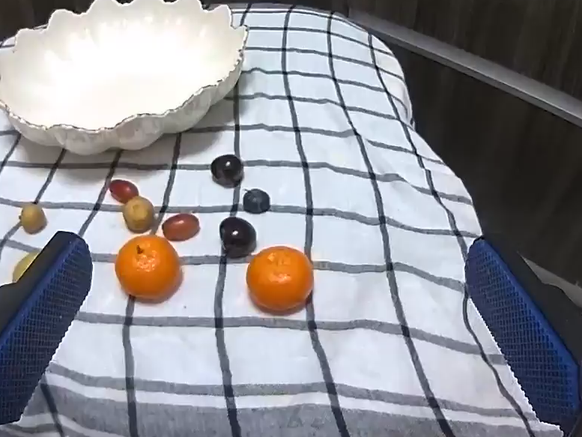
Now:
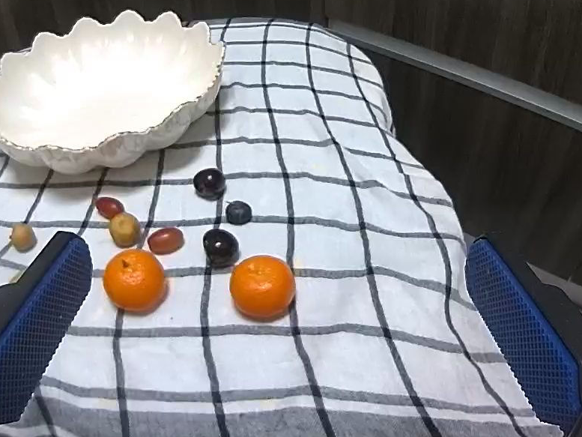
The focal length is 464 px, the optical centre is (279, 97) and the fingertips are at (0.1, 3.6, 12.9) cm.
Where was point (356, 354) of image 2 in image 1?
[373, 351]
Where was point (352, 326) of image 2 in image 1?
[370, 322]
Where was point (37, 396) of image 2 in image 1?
[42, 384]
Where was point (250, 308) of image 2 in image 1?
[267, 300]
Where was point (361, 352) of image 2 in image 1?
[379, 350]
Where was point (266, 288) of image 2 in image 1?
[284, 280]
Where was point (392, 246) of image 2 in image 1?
[413, 242]
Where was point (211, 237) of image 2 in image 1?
[228, 226]
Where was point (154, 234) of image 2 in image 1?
[169, 220]
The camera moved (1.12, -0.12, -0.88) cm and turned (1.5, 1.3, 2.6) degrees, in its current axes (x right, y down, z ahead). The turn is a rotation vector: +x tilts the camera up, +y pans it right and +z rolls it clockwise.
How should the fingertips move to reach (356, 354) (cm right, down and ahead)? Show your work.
Same point in image 1: (373, 351)
Lens distortion: too large to triangulate
Depth by eye ~ 25.3 cm
Right of the camera ~ 4.8 cm
Down from the camera ~ 15.9 cm
Offset = (right, down, depth) - fingertips = (4.8, 15.9, 25.3) - (0.1, 3.6, 12.9) = (4.7, 12.3, 12.4) cm
Would the fingertips close on that exact spot? no
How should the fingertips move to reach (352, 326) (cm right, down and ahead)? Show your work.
Same point in image 1: (370, 322)
Lens distortion: too large to triangulate
Depth by eye ~ 26.8 cm
Right of the camera ~ 4.7 cm
Down from the camera ~ 14.6 cm
Offset = (right, down, depth) - fingertips = (4.7, 14.6, 26.8) - (0.1, 3.6, 12.9) = (4.6, 11.0, 13.9) cm
Would the fingertips close on that exact spot? no
